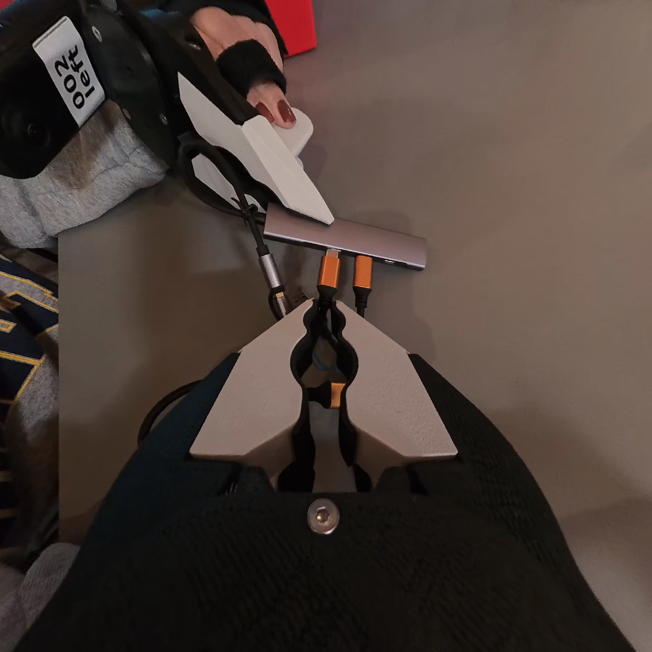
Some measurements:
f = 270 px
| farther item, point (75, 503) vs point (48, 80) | Point (75, 503) |
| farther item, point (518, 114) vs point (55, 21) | Point (518, 114) |
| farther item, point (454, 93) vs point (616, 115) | Point (454, 93) |
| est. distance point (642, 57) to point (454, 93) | 0.127 meters |
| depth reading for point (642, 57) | 0.199 meters |
